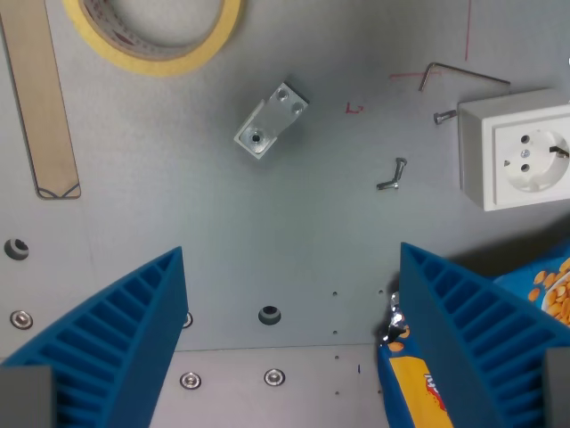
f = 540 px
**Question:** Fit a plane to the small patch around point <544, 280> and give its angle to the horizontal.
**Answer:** 16°

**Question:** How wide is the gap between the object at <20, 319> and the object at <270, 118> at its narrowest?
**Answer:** 0.226 metres

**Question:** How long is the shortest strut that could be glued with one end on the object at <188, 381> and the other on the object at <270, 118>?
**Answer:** 0.200 metres

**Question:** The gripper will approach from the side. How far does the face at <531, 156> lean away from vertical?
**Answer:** 86°

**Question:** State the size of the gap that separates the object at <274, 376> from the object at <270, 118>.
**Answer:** 0.187 metres

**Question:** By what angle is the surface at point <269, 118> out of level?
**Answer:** 18°

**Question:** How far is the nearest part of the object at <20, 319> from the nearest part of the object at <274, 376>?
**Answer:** 0.190 metres

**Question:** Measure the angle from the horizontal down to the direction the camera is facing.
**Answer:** 68°

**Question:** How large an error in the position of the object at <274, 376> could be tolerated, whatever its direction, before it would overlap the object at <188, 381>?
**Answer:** 0.053 metres

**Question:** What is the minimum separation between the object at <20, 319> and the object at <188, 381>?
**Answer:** 0.125 metres

